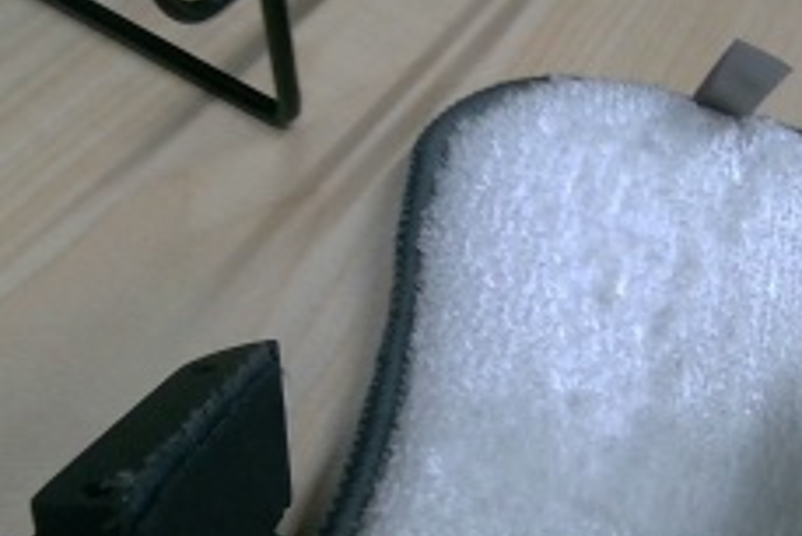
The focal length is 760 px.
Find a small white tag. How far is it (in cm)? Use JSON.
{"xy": [744, 78], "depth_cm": 15.3}
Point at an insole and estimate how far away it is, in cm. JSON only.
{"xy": [653, 404], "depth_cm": 12.1}
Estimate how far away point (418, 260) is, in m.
0.13
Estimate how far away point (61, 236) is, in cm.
12.4
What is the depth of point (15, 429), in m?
0.11
